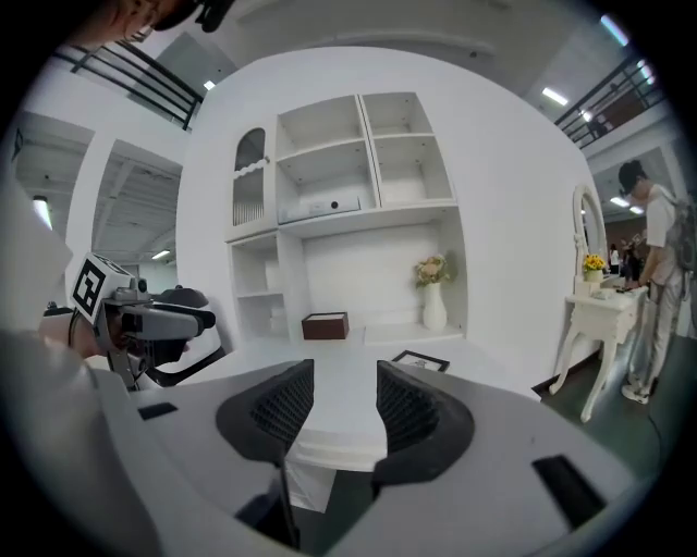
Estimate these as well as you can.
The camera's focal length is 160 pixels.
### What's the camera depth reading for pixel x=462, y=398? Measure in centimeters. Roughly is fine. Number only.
5

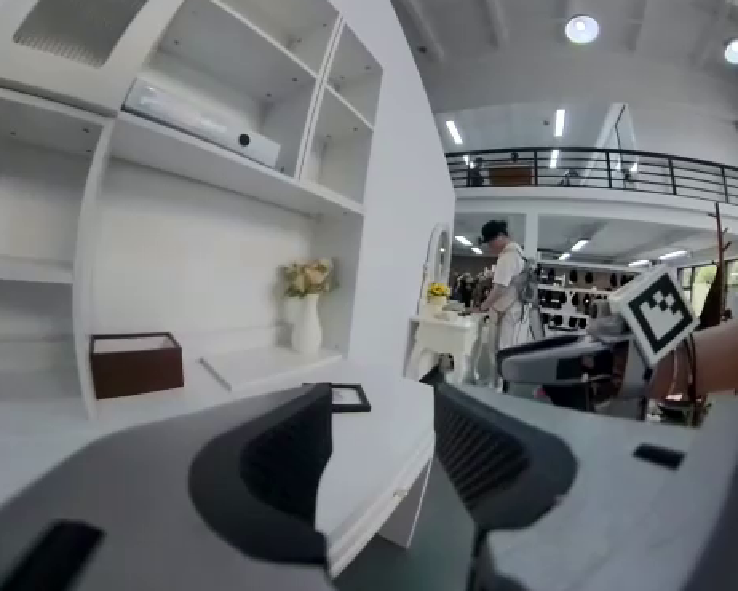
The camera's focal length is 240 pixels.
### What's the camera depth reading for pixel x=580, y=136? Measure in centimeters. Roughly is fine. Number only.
328

